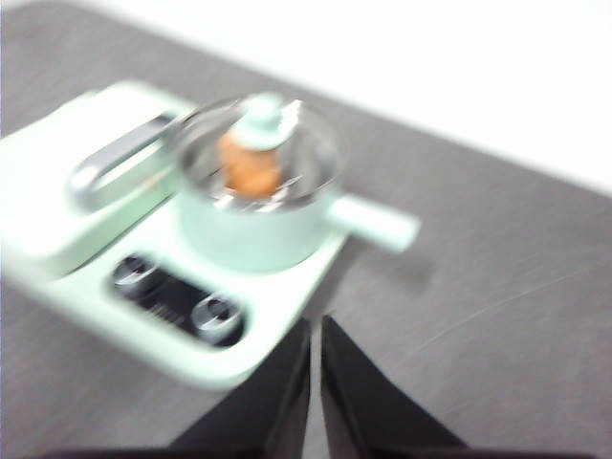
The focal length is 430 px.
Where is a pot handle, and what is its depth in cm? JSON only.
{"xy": [385, 227], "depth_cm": 38.5}
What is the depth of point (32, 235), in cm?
35.9
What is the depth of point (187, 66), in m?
0.78
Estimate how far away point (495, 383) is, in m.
0.42
